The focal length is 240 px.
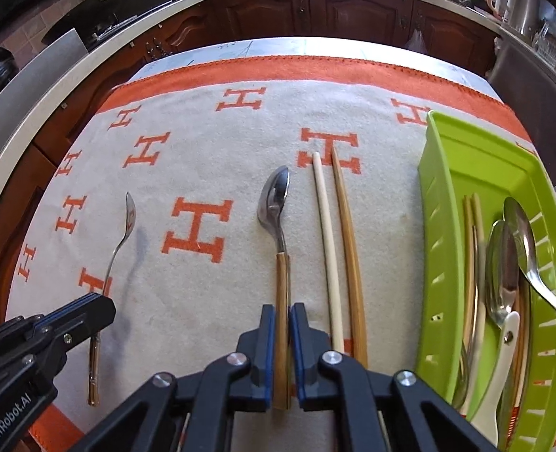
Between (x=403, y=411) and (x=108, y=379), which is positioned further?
(x=108, y=379)

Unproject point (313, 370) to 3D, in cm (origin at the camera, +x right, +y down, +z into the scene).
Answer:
(1.2, 4.9, 7.1)

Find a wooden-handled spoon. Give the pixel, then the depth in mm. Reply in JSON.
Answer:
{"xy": [275, 203], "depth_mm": 154}

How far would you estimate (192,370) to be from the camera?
0.115 m

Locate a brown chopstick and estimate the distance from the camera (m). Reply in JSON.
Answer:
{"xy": [348, 245], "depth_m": 0.136}

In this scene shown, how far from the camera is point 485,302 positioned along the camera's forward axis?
10.1 cm

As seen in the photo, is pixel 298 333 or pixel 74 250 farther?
pixel 74 250

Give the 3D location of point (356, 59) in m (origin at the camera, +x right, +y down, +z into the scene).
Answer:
(0.100, -0.222, 0.251)

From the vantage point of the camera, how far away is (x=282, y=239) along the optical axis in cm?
14.4

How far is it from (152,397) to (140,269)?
0.377 feet

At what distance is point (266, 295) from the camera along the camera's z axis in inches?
5.18

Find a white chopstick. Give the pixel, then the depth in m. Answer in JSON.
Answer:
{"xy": [330, 252], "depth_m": 0.135}

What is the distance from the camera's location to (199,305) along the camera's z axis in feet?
0.436

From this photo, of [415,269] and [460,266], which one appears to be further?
[415,269]

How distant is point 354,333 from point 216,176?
0.467 feet

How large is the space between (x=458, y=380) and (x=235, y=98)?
0.295 meters

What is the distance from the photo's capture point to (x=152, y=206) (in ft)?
0.568

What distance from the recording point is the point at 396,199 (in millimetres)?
150

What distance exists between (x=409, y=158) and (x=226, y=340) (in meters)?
0.182

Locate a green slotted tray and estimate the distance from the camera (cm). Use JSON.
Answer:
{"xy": [436, 212], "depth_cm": 11.7}

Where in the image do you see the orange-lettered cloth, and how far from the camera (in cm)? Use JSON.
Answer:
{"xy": [201, 166], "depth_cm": 18.4}

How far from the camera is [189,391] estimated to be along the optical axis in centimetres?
6.2
